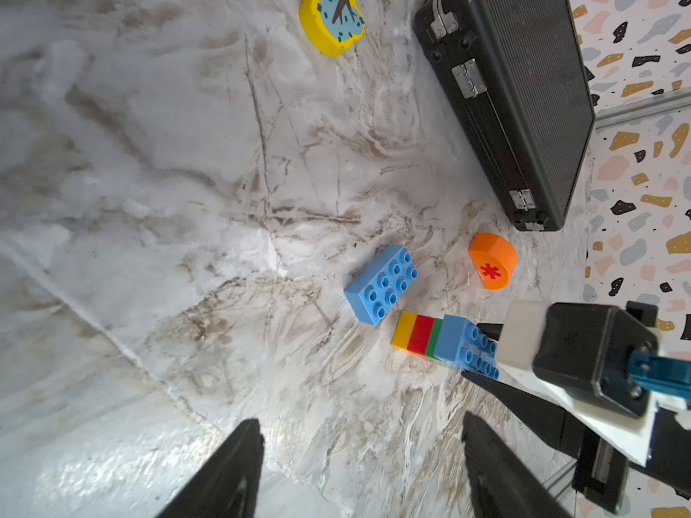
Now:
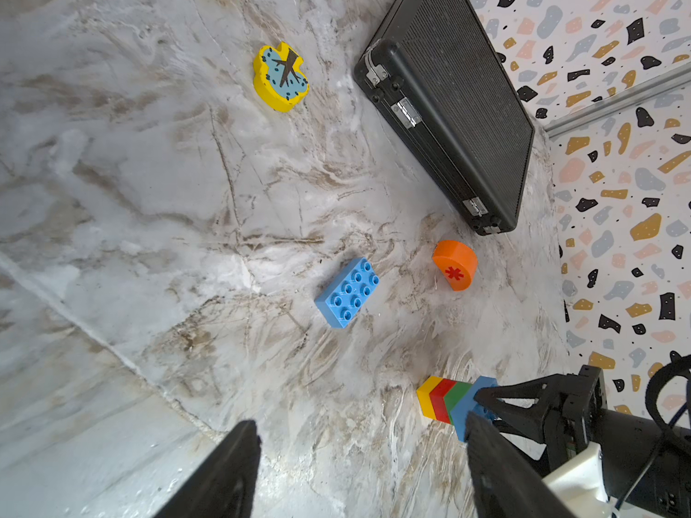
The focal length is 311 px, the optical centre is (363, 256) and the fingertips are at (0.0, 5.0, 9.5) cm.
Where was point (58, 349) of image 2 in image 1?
[39, 332]
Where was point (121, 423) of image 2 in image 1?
[116, 423]
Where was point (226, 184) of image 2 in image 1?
[257, 140]
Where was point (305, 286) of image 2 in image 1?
[335, 272]
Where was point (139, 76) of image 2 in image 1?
out of view
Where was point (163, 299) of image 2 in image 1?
[173, 277]
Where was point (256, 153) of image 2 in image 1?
[295, 105]
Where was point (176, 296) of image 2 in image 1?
[190, 274]
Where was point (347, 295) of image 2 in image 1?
[383, 289]
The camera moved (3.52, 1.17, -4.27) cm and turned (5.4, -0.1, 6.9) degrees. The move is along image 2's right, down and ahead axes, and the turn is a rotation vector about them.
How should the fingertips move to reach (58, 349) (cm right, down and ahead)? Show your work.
In image 1: (39, 332)
Lens distortion: small
Without the rotation = (39, 332) rotated by (-5.4, 0.1, -6.9) degrees = (43, 404)
Disparity in y = 404 − 349 = 55 px
Pixels from centre = 404 − 256 = 148 px
Depth = (focal length × move down − pixels from centre × move ahead) ÷ disparity = (311 × 1.17 − 148 × (-4.27)) ÷ 55 = (363.87 − (-631.96)) ÷ 55 = 995.83 ÷ 55 = 18.1 cm
Right of the camera ≈ -17.8 cm
Down from the camera ≈ 5.1 cm
From the fingertips = (right, down, depth) − fingertips = (-17.8, 5.1, 18.1) − (0.0, 5.0, 9.5) = (-17.8, 0.1, 8.6) cm
If I closed now, would that point be between the fingertips? no
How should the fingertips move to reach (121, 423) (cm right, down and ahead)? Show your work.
In image 1: (116, 423)
Lens distortion: small
Without the rotation = (116, 423) rotated by (-5.4, 0.1, -6.9) degrees = (126, 494)
Disparity in y = 494 − 423 = 71 px
Pixels from centre = 494 − 256 = 238 px
Depth = (focal length × move down − pixels from centre × move ahead) ÷ disparity = (311 × 1.17 − 238 × (-4.27)) ÷ 71 = (363.87 − (-1016.26)) ÷ 71 = 1380.13 ÷ 71 = 19.4 cm
Right of the camera ≈ -15.1 cm
Down from the camera ≈ 9.7 cm
From the fingertips = (right, down, depth) − fingertips = (-15.1, 9.7, 19.4) − (0.0, 5.0, 9.5) = (-15.1, 4.7, 9.9) cm
If I closed now, would that point be between the fingertips? no
